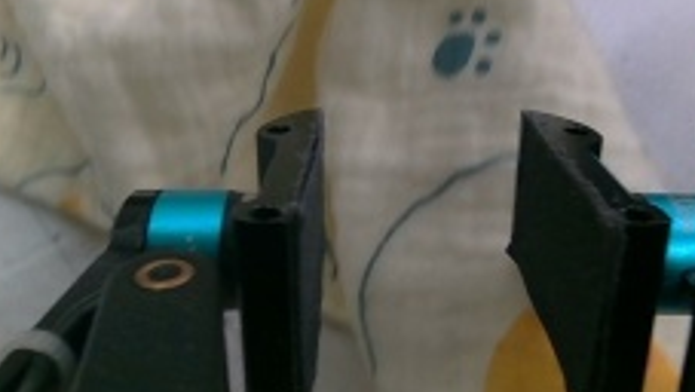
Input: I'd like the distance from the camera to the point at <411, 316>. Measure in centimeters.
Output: 12.1 cm or so.
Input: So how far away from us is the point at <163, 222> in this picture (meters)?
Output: It's roughly 0.081 m from the lens.
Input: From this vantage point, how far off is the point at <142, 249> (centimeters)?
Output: Depth: 7.9 cm.
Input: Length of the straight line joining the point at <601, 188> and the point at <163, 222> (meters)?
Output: Estimated: 0.053 m.
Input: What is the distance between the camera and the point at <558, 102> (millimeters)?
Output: Somewhere near 114 mm.
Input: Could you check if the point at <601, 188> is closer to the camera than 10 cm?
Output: yes
